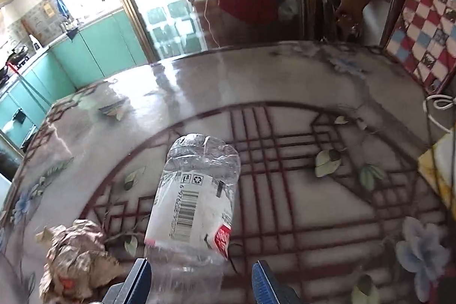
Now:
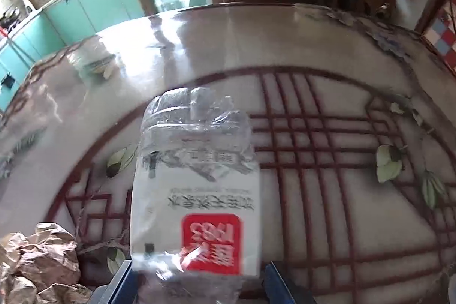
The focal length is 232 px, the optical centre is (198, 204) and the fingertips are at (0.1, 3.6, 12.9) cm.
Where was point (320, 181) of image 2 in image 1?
[269, 181]
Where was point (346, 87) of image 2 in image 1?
[296, 111]
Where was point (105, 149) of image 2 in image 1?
[122, 172]
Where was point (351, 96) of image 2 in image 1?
[299, 118]
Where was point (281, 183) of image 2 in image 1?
[241, 186]
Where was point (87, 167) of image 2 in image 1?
[109, 184]
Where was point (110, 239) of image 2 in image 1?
[126, 230]
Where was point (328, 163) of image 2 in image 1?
[275, 168]
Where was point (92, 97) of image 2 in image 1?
[108, 133]
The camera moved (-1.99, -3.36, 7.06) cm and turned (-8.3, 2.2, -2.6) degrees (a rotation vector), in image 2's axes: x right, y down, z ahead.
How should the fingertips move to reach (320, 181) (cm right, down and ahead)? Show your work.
Match in image 1: (269, 181)
Lens distortion: too large to triangulate
Depth ≈ 13.4 cm
Right of the camera ≈ 7.8 cm
Down from the camera ≈ -1.5 cm
Offset = (right, down, depth) − fingertips = (7.8, -1.5, 13.4) − (0.1, 3.6, 12.9) = (7.7, -5.1, 0.5) cm
Would closing now pinch that exact spot? no
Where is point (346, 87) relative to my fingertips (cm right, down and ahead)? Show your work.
Match in image 1: (296, 111)
Lens distortion: too large to triangulate
Depth ≈ 15.9 cm
Right of the camera ≈ 13.4 cm
Down from the camera ≈ -10.7 cm
Offset = (right, down, depth) − fingertips = (13.4, -10.7, 15.9) − (0.1, 3.6, 12.9) = (13.3, -14.3, 3.0) cm
Would closing now pinch that exact spot? no
